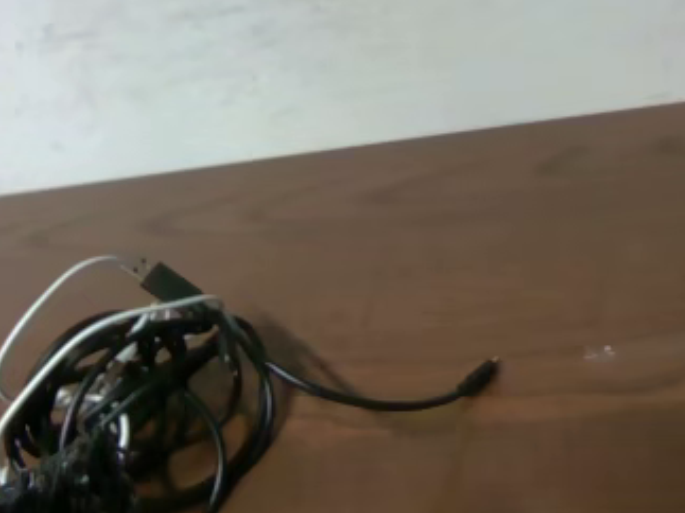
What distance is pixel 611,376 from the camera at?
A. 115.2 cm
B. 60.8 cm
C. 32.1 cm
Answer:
C
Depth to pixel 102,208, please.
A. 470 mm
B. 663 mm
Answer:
B
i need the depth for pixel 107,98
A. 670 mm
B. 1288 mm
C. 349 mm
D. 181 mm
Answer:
A
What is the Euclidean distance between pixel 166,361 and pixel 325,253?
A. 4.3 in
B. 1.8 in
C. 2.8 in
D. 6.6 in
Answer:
D
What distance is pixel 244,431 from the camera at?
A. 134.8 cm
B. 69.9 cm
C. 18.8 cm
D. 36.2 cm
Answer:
D
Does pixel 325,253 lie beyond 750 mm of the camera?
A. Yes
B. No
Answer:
B
